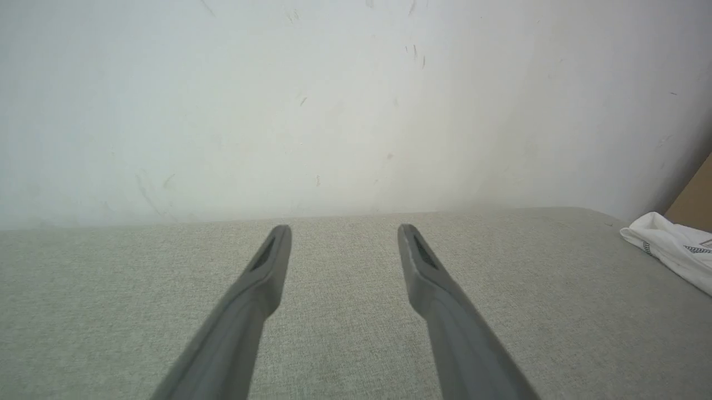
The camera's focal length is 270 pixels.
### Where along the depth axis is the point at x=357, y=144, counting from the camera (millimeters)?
about 456mm

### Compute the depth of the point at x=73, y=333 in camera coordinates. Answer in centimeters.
about 16.7cm

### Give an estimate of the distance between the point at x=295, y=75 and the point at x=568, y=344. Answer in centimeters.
about 40.9cm

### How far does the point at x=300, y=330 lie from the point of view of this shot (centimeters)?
about 18.8cm

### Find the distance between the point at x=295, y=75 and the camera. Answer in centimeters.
about 37.7cm

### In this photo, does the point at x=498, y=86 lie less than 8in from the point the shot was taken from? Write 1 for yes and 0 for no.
0

